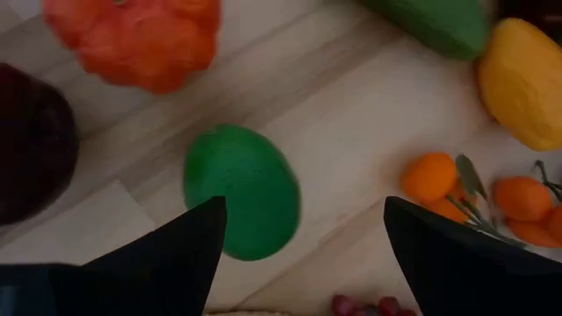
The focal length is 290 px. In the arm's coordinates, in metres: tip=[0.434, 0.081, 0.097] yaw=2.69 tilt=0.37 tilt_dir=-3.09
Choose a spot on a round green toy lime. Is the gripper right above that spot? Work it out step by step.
Round green toy lime: pixel (237, 169)
Where the gripper would land: (272, 180)
Gap right in the image ≈ -0.019 m
Gap up in the image ≈ 0.007 m
Image right, in the arm's axes = (cos(yaw), sin(yaw)) = (cos(2.69), sin(2.69)) = (-0.900, 0.436)
Image up, in the arm's axes = (-sin(yaw), cos(yaw)) = (-0.436, -0.900)
Move = gap right × image right + gap up × image up = -0.019 × (-0.900, 0.436) + 0.007 × (-0.436, -0.900) = (0.014, -0.015) m
Goal = tip + move = (0.434, 0.081) + (0.014, -0.015) = (0.448, 0.066) m
Length of the move = √(0.014² + (-0.015)²) = 0.021 m
Lined up (within 0.02 m)? 0.021 ≥ 0.02, so no
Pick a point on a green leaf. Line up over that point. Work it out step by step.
Green leaf: pixel (471, 181)
Where the gripper would land: (272, 180)
Gap right in the image ≈ 0.168 m
Gap up in the image ≈ -0.017 m
Image right, in the arm's axes = (cos(yaw), sin(yaw)) = (cos(2.69), sin(2.69)) = (-0.900, 0.436)
Image up, in the arm's axes = (-sin(yaw), cos(yaw)) = (-0.436, -0.900)
Move = gap right × image right + gap up × image up = 0.168 × (-0.900, 0.436) + (-0.017) × (-0.436, -0.900) = (-0.144, 0.089) m
Goal = tip + move = (0.434, 0.081) + (-0.144, 0.089) = (0.290, 0.170) m
Length of the move = √((-0.144)² + 0.089²) = 0.169 m
Already lined up (within 0.02 m)? 0.169 ≥ 0.02, so no
